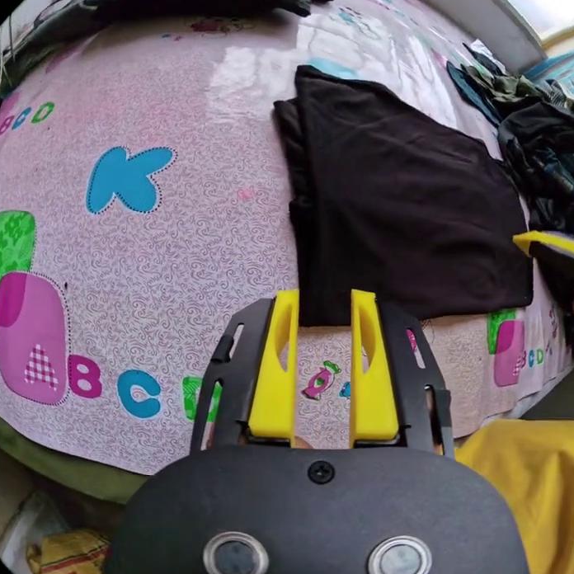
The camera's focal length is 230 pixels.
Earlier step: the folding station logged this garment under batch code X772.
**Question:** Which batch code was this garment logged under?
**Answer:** Batch code X772

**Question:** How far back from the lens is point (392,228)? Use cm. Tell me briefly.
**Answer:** Maybe 27.8 centimeters.

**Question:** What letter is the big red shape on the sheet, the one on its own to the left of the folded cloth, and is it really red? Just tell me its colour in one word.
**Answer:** Blue

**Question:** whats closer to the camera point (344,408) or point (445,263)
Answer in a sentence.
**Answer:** It looks like point (344,408) is nearer.

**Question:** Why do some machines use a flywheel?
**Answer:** A flywheel stores rotational energy, which helps keep the machine's speed steady.

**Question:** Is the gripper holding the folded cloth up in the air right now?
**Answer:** No, the folded cloth is lying flat on the patterned sheet.

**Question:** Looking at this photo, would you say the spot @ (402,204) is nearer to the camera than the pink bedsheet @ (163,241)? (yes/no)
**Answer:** No

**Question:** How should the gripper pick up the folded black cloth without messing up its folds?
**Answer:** Pinch all the layers together along a folded edge and lift slowly, keeping the cloth supported.

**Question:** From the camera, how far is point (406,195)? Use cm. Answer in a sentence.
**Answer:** That's 28.8 centimeters.

